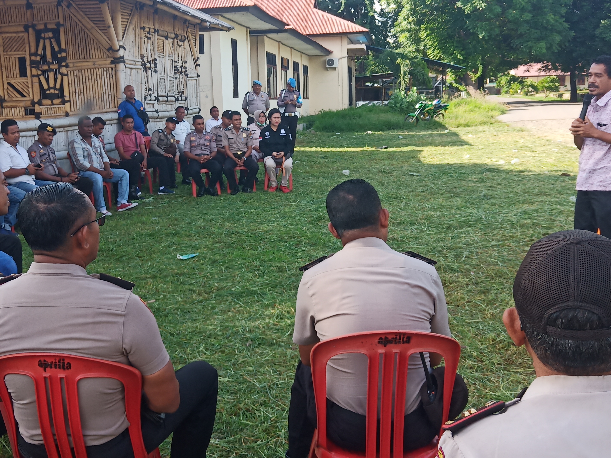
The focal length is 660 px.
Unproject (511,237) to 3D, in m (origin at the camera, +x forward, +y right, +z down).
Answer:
(6.98, 2.11, 0.09)

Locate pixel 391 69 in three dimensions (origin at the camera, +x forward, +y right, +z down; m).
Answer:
(35.56, 4.52, -8.47)

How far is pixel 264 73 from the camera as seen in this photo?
2252 centimetres

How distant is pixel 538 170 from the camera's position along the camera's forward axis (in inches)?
456

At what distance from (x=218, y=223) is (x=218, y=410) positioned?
472 cm

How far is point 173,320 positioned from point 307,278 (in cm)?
250

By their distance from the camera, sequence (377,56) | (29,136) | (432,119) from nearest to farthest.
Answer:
(29,136), (432,119), (377,56)

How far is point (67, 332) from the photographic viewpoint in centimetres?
198

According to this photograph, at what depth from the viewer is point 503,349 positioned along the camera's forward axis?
422cm

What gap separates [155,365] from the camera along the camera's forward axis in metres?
2.08

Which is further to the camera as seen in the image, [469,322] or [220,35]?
[220,35]

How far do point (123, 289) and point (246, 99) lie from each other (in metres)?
14.8

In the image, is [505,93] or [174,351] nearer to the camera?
[174,351]

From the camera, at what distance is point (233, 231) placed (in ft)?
24.7

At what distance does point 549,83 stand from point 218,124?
4821 centimetres

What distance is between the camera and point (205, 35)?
17.3 m

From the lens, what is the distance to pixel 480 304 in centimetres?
504

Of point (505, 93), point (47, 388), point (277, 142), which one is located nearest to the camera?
point (47, 388)

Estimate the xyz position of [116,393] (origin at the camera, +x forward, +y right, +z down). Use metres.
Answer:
(2.06, -0.60, 0.52)

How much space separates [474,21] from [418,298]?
35224 millimetres

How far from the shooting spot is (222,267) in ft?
19.9

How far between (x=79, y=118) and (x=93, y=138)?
0.40 meters

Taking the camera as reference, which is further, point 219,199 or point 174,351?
point 219,199
